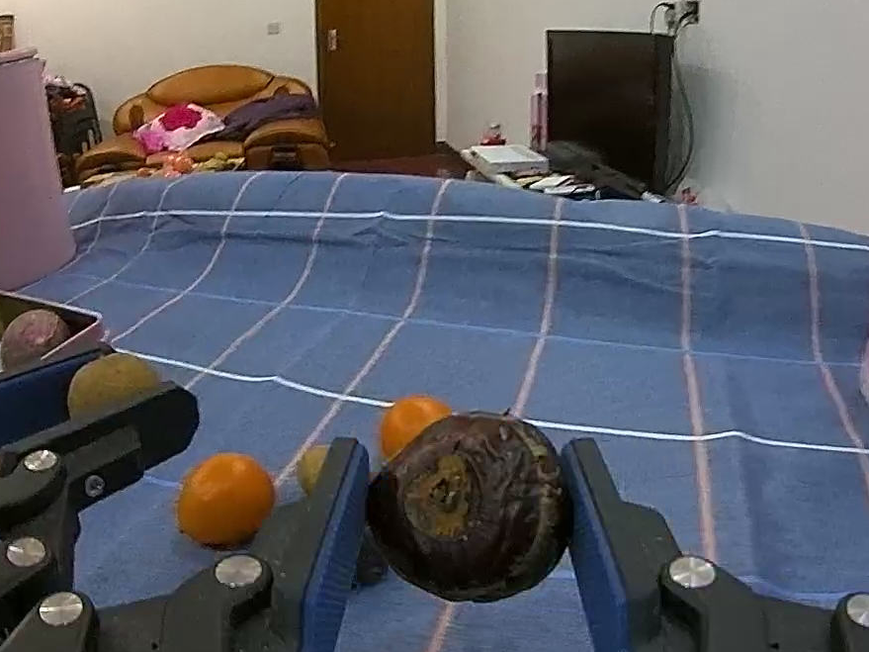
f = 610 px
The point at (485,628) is 0 cm above the table.
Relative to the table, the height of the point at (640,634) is 11 cm.
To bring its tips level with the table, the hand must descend 9 cm.
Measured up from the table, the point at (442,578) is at 9 cm.
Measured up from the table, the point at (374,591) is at 0 cm.
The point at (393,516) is 9 cm above the table.
